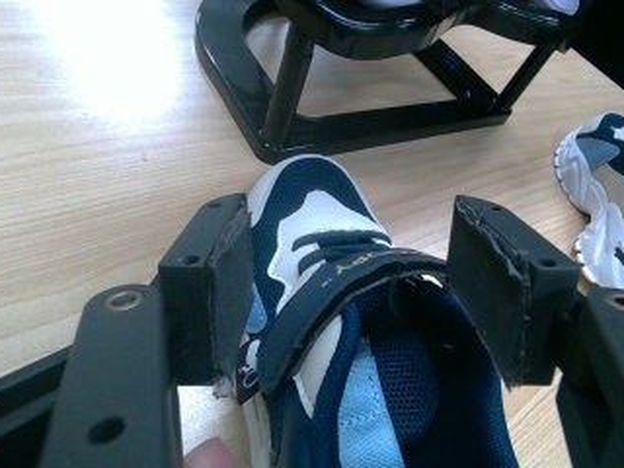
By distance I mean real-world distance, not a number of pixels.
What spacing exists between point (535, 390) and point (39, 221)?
0.912ft

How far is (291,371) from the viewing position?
0.377 feet

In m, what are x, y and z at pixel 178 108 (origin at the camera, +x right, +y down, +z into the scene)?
(-0.090, -0.085, 0.288)

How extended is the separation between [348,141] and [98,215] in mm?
169

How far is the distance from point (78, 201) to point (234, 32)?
19.5cm

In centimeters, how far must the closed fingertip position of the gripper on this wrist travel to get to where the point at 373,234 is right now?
7.7

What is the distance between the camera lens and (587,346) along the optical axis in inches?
2.61

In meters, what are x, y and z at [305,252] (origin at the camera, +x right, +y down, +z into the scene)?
(-0.003, 0.008, 0.176)

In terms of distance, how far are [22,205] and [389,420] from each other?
201mm

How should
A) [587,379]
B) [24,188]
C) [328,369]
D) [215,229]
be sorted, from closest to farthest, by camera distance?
[587,379]
[215,229]
[328,369]
[24,188]

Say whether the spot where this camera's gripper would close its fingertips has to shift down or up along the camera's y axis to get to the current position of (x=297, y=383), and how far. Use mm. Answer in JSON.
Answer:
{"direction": "down", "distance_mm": 38}

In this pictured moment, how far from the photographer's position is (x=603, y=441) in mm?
60

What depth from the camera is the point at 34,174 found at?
22.7 cm

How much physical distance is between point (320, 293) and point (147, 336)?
61 millimetres

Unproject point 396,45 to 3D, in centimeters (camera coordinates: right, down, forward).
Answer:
(4.5, -10.1, 22.4)

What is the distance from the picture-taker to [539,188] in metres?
0.356

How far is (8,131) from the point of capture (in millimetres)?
238

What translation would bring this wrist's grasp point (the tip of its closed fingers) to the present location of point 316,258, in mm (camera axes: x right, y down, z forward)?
(-11, 8, 57)

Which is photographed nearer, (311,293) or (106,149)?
(311,293)

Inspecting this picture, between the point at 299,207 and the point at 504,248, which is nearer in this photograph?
the point at 504,248

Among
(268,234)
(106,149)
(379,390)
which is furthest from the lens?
(106,149)

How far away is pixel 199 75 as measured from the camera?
1.034 feet

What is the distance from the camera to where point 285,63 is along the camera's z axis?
0.235 m

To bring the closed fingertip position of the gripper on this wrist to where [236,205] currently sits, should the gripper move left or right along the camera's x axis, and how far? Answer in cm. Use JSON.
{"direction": "left", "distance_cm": 3.1}

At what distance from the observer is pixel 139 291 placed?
7.6 centimetres

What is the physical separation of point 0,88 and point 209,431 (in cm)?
23.5
